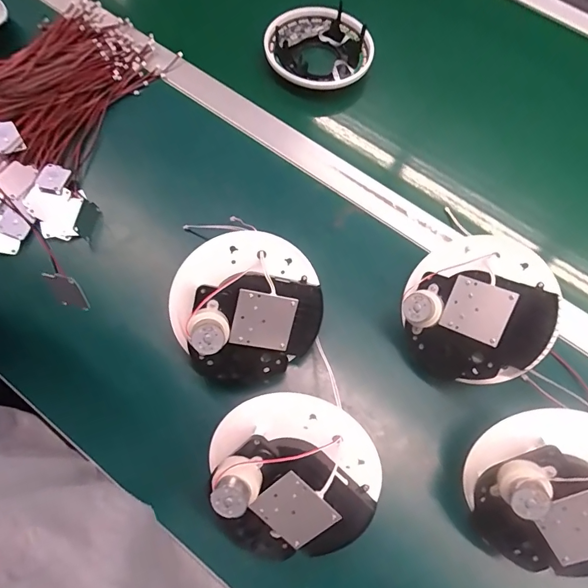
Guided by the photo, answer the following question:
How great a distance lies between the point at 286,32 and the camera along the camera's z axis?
1.659 feet

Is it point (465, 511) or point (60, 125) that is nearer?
point (465, 511)

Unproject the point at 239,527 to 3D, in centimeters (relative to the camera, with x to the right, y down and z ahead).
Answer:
(-4.0, 17.3, 29.2)

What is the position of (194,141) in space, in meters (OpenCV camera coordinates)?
(-0.120, -0.184, 0.490)

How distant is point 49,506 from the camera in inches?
8.68

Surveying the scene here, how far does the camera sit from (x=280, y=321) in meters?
0.32

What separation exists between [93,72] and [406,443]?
513 millimetres

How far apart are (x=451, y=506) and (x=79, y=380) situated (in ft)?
1.11

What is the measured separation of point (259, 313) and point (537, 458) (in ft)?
0.74

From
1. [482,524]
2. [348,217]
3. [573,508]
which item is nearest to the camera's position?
[573,508]

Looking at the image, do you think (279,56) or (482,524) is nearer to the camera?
(482,524)

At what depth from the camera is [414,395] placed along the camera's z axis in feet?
1.18

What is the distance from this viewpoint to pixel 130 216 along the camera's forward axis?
17.39 inches

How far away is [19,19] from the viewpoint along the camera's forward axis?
22.70 inches

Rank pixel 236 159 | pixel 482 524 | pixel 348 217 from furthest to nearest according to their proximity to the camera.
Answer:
pixel 236 159 → pixel 348 217 → pixel 482 524

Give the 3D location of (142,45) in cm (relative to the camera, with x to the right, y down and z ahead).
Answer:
(-18.7, -30.6, 50.4)

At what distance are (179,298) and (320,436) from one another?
0.15 metres

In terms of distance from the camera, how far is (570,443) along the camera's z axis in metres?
0.28

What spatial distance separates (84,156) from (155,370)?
0.816 feet

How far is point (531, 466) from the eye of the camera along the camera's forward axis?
0.890 ft

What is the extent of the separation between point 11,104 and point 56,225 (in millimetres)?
144

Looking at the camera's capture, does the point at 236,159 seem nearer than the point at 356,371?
No

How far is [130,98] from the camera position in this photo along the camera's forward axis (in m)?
0.48
